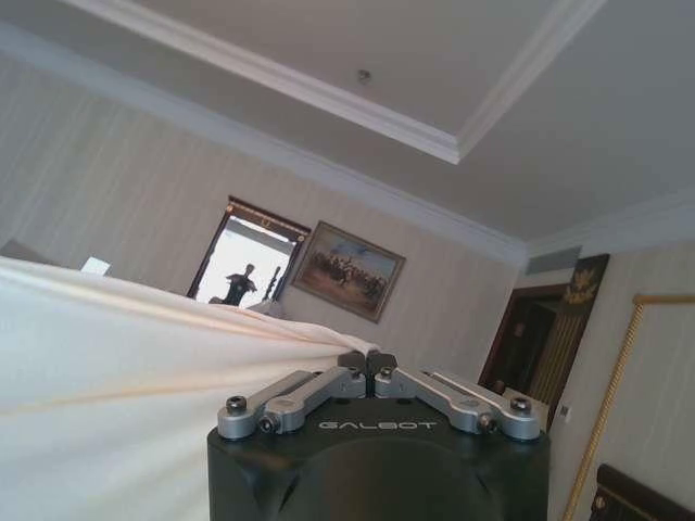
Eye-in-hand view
Query: Tell me the distance from the viewpoint to the surface at (662, 429).
Result: 1.65 meters.
Query: Tell me the distance from the viewpoint to the surface at (557, 404).
Result: 2.36 meters.
Query: Tell me the distance from the viewpoint to the surface at (604, 24).
Result: 1.35 meters.
Query: Tell me the distance from the viewpoint to the surface at (652, 38).
Result: 1.33 meters.
